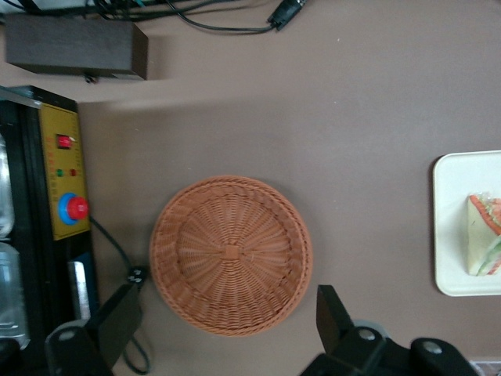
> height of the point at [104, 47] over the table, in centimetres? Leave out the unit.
7.1
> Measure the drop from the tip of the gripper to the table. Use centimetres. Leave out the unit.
42.3
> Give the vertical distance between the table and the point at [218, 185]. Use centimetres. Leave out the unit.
5.2
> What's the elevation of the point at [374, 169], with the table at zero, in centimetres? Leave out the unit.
0.0
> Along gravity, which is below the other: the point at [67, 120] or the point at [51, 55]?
point at [67, 120]
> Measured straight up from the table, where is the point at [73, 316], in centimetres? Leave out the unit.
9.4
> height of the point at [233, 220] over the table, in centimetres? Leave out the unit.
1.6
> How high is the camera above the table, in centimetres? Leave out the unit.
58.1
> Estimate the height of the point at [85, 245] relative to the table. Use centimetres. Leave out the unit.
3.3
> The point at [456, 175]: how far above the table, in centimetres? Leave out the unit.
0.0
